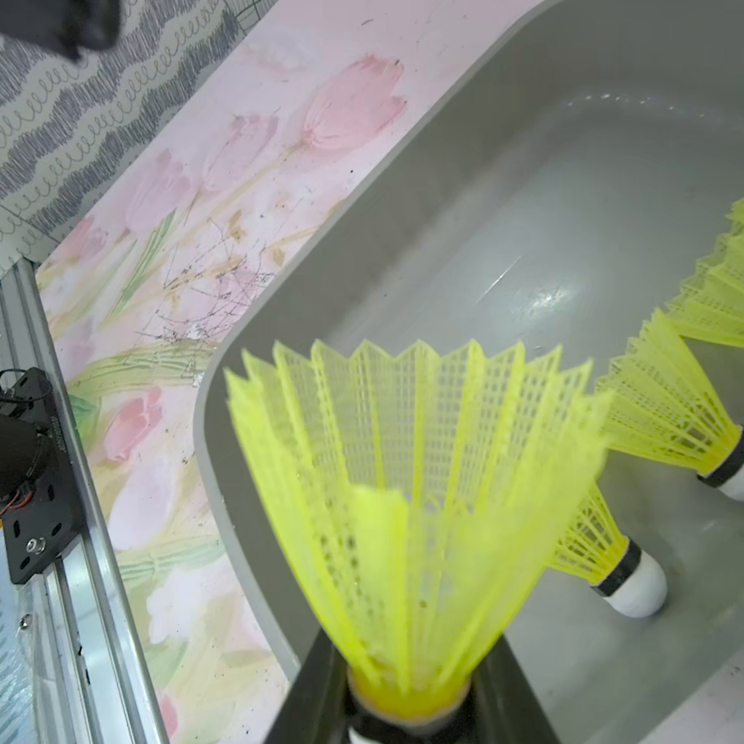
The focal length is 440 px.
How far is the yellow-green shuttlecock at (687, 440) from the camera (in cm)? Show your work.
Real size ≈ 7.3 cm
Edges: (618, 357), (736, 499)
Apparent size = √((736 - 618)² + (499 - 357)²) = 185 px
Depth = focal length × real size / apparent size = 440 × 7.3 / 185 = 17.4 cm
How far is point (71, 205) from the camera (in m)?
0.561
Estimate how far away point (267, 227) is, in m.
0.390
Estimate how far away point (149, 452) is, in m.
0.351
